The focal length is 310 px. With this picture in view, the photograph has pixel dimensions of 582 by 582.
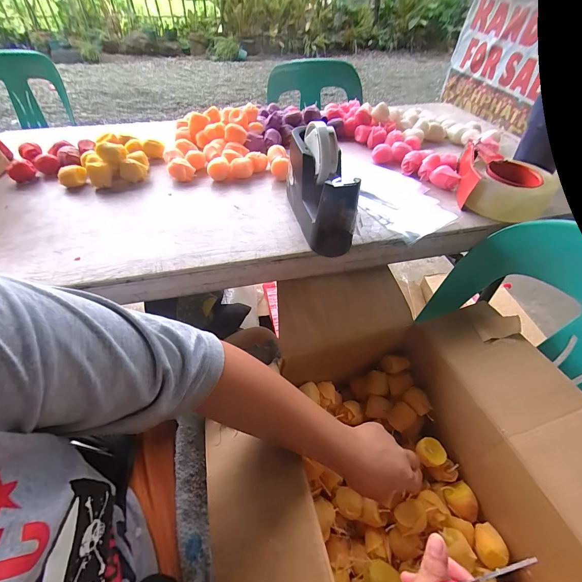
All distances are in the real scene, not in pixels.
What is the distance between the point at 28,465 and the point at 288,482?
0.233 meters

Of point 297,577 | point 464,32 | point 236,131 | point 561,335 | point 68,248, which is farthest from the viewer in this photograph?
point 464,32

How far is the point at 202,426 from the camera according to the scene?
1.381 feet

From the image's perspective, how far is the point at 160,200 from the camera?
50.4 centimetres

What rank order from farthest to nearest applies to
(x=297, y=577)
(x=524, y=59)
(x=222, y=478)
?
1. (x=524, y=59)
2. (x=222, y=478)
3. (x=297, y=577)

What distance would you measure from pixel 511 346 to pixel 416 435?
0.640 feet

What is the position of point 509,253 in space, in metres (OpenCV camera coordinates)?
(0.329, -0.057, 0.478)

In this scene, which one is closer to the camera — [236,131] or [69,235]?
[69,235]

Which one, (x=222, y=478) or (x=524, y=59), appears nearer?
(x=222, y=478)

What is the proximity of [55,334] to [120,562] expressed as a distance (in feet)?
0.724

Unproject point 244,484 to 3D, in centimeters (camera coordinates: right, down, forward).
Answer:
(-5.2, 21.4, 35.2)

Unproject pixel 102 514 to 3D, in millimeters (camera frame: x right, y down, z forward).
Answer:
(-145, 171, 243)

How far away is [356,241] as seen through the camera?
0.449 metres

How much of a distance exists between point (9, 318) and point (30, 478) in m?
0.112

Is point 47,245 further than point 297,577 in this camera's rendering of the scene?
Yes

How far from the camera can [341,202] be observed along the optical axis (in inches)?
14.57

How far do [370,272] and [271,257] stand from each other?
16.9 centimetres

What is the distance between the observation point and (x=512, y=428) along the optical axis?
0.392 metres

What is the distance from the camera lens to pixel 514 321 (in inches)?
18.32

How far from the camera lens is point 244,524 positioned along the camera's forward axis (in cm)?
33.1

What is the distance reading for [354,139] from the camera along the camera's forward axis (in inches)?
28.29

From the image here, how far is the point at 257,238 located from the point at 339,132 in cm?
42.6

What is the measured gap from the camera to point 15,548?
166mm
